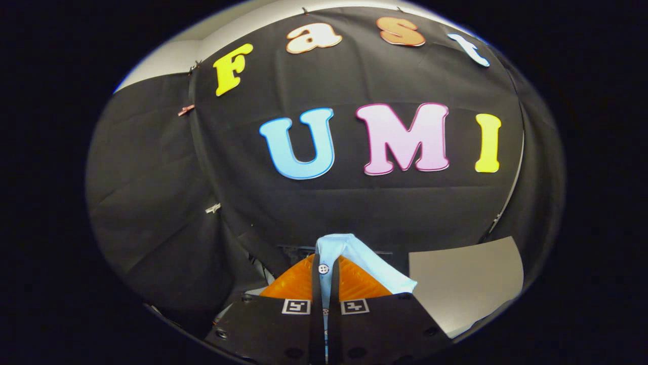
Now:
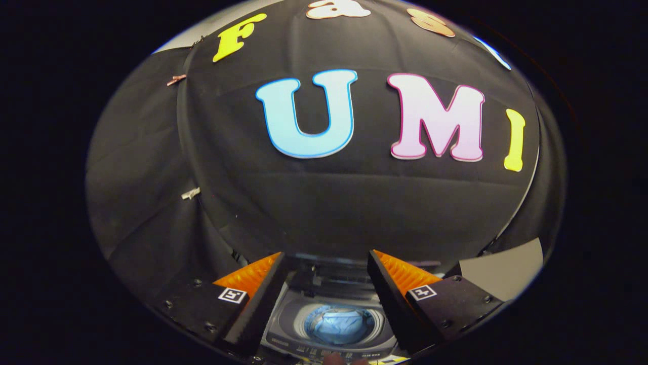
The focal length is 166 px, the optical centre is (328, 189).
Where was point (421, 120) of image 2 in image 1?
[386, 144]
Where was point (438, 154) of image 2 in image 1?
[404, 168]
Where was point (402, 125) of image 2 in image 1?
[371, 150]
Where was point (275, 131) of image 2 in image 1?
[277, 161]
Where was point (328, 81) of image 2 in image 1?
[312, 119]
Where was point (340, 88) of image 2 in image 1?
[321, 125]
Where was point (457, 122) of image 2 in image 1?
[419, 139]
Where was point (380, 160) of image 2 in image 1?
[357, 177]
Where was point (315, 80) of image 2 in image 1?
[302, 119]
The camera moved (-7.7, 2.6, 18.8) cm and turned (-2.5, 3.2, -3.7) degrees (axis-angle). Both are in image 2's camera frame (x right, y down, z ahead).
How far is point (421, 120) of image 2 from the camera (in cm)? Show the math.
Match in image 1: (386, 144)
Lens distortion: too large to triangulate
Estimated depth ≈ 40.6 cm
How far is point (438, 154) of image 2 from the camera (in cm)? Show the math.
Match in image 1: (404, 168)
Lens distortion: too large to triangulate
Estimated depth ≈ 44.3 cm
